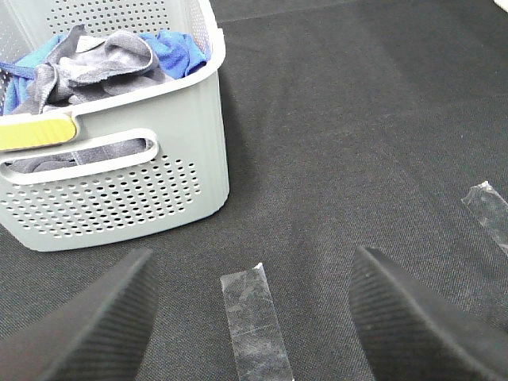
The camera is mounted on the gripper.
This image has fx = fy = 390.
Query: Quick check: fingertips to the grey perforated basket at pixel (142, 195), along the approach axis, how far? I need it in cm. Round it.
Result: Approx. 24 centimeters.
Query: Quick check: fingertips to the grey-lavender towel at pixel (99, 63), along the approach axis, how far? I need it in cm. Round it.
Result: Approx. 35 centimeters.
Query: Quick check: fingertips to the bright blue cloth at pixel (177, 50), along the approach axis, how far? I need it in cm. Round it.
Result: Approx. 43 centimeters.
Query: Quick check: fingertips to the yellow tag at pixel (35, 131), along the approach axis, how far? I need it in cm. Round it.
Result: Approx. 17 centimeters.
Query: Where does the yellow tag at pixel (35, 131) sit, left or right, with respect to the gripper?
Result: Left.
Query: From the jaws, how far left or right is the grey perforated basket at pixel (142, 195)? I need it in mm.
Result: Left 100 millimeters.
